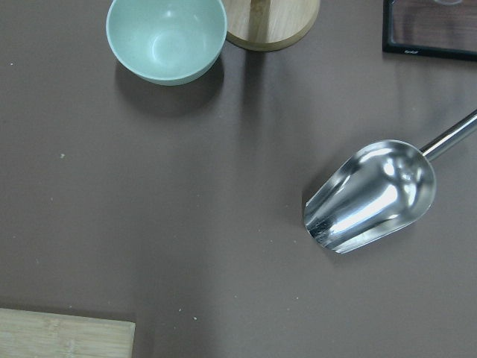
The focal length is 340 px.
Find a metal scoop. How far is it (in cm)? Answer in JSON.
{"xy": [381, 190], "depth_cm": 39.1}
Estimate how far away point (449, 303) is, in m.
0.401
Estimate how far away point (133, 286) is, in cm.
39.7
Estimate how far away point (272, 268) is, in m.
0.402
